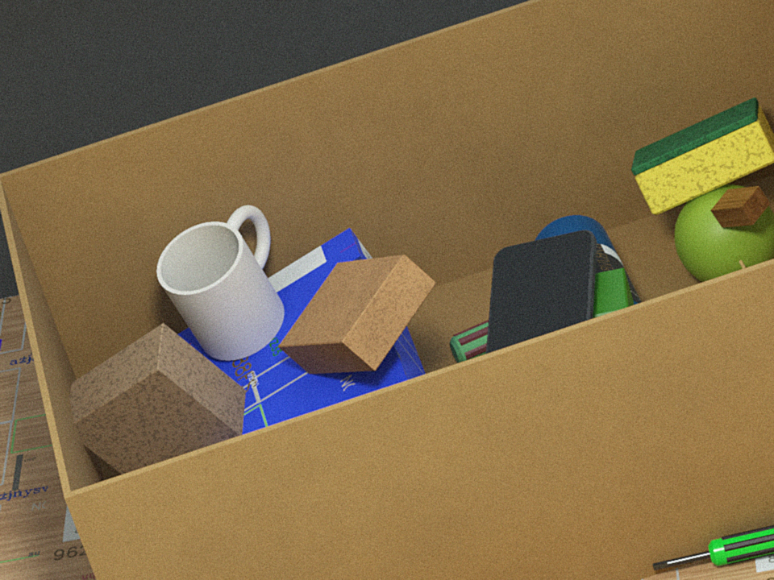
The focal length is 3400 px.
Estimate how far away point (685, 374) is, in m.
2.220
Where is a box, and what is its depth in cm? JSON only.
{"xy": [357, 315], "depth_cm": 234.5}
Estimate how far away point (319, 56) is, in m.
2.953
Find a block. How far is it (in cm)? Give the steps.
Location: (740, 206)
Edges: (738, 188), (742, 225)
Apparent size = sqrt((742 - 738)^2 + (225 - 188)^2) = 37 px
True size ≈ 2.8 cm
Depth = focal length * true size / apparent size = 3400 * 2.8 / 37 = 257.3 cm
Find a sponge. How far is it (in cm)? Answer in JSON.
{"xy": [704, 156], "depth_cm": 249.5}
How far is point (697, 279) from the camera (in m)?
2.522
